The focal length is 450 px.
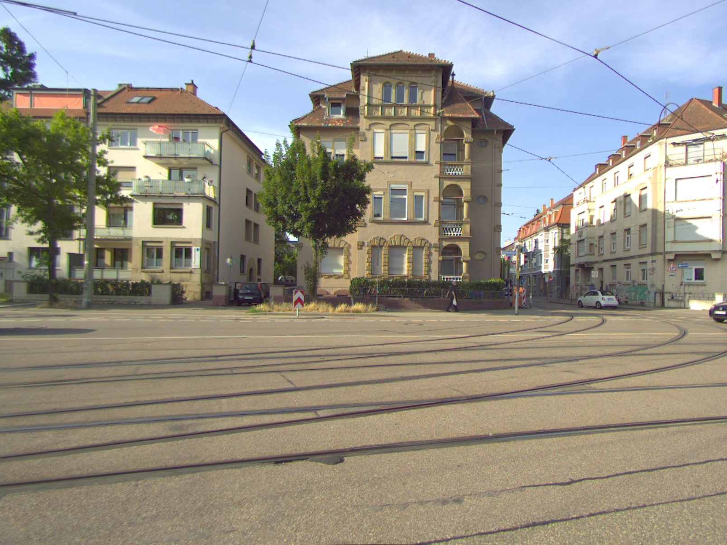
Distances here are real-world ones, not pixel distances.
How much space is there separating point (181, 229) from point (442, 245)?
18.3 metres

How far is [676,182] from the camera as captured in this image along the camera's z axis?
37118mm

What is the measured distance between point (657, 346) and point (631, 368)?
3.43m

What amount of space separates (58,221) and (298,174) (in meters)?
13.8

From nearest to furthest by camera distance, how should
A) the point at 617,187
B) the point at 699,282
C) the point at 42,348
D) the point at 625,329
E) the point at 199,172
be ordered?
the point at 42,348
the point at 625,329
the point at 199,172
the point at 699,282
the point at 617,187

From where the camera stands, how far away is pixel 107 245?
33.7 metres

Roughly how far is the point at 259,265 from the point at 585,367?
40136mm

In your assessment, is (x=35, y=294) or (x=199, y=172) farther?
(x=199, y=172)

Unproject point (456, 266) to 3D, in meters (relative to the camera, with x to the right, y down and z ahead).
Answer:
(6.77, -0.39, 32.23)

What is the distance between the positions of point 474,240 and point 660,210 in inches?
757

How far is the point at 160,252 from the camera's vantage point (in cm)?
3133

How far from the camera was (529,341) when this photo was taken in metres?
11.0

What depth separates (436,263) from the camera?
30.4 metres

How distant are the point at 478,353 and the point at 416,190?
22.5 metres

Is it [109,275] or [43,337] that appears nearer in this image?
[43,337]

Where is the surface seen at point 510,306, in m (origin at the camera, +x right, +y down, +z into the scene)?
(8.89, 1.99, 26.71)

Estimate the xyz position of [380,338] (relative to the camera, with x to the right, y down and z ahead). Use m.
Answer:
(0.45, 1.59, 11.22)

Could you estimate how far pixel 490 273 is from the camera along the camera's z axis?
30.2 meters

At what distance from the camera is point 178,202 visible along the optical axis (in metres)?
31.5

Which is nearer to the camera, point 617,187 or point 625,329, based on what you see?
point 625,329

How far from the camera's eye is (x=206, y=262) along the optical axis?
33.0 metres

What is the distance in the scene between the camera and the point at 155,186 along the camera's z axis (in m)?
31.4

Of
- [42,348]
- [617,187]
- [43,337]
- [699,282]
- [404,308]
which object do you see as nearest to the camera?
[42,348]
